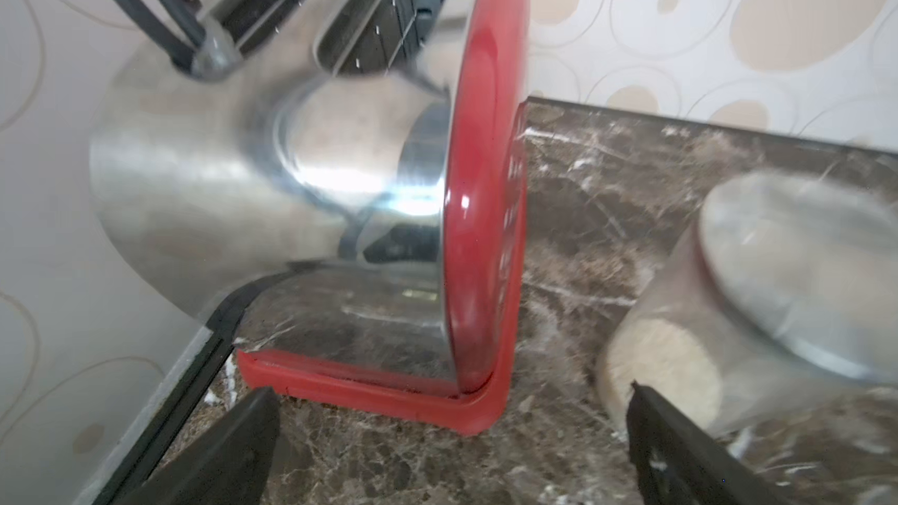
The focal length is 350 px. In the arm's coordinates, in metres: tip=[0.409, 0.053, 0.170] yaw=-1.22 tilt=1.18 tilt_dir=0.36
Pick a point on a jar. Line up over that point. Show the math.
Jar: pixel (802, 283)
Going straight down, the gripper lands at: (457, 471)
Error right in the picture ≈ 0.110 m
Error up in the picture ≈ 0.029 m
Picture right, in the arm's axes = (cos(yaw), sin(yaw)) = (cos(-1.22), sin(-1.22)) = (0.344, -0.939)
Picture up, in the arm's axes = (-sin(yaw), cos(yaw)) = (0.939, 0.344)
Move = error right × picture right + error up × picture up = 0.110 × (0.344, -0.939) + 0.029 × (0.939, 0.344) = (0.065, -0.093) m
Goal = tip + move = (0.409, 0.053) + (0.065, -0.093) = (0.474, -0.040) m
Length of the move = √(0.065² + (-0.093)²) = 0.113 m
Lined up already (within 0.02 m)? 0.113 ≥ 0.02, so no
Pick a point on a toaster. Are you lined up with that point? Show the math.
Toaster: pixel (303, 153)
Going straight down, the gripper lands at: (457, 471)
Error right in the picture ≈ -0.046 m
Error up in the picture ≈ 0.061 m
Picture right, in the arm's axes = (cos(yaw), sin(yaw)) = (cos(-1.22), sin(-1.22)) = (0.344, -0.939)
Picture up, in the arm's axes = (-sin(yaw), cos(yaw)) = (0.939, 0.344)
Move = error right × picture right + error up × picture up = -0.046 × (0.344, -0.939) + 0.061 × (0.939, 0.344) = (0.041, 0.064) m
Goal = tip + move = (0.409, 0.053) + (0.041, 0.064) = (0.450, 0.117) m
Length of the move = √(0.041² + 0.064²) = 0.076 m
Lined up (within 0.02 m)? 0.076 ≥ 0.02, so no
